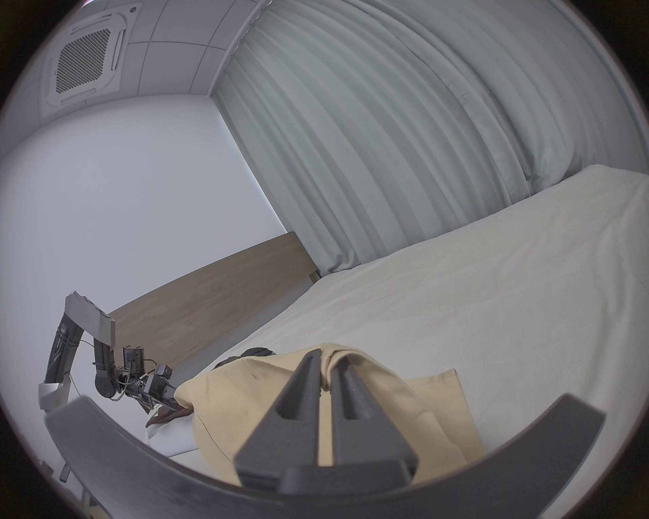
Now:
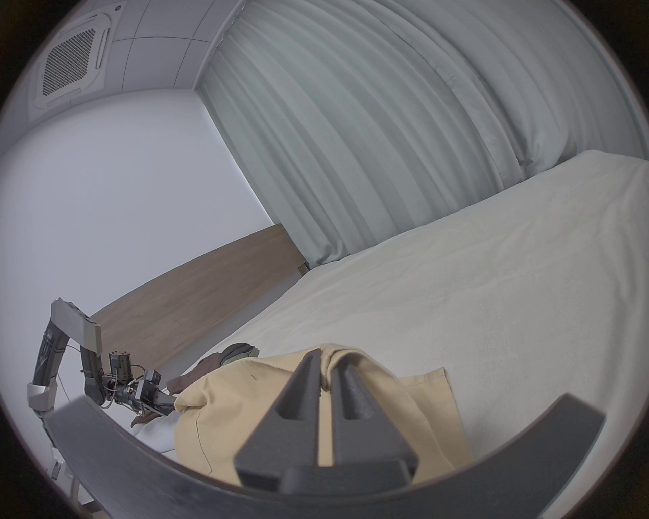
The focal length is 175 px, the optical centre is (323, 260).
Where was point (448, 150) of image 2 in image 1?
[459, 166]
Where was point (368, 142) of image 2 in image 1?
[382, 156]
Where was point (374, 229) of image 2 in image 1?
[386, 240]
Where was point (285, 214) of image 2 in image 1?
[298, 222]
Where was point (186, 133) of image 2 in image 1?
[202, 140]
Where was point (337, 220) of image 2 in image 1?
[350, 230]
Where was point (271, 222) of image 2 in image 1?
[284, 230]
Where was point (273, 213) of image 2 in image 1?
[286, 221]
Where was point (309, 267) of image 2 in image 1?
[321, 274]
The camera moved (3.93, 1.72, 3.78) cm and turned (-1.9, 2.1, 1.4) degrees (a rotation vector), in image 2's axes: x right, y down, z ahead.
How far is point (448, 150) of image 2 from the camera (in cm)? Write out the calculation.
Same point in image 1: (459, 166)
Lens distortion: too large to triangulate
Depth by eye ≈ 64.6 cm
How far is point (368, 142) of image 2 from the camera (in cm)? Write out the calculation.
Same point in image 1: (382, 156)
Lens distortion: too large to triangulate
Depth by eye ≈ 80.9 cm
